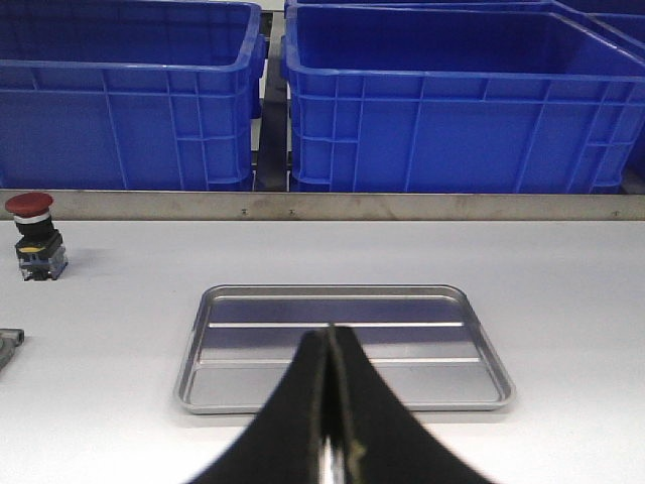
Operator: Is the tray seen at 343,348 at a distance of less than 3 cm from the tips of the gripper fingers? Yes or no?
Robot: Yes.
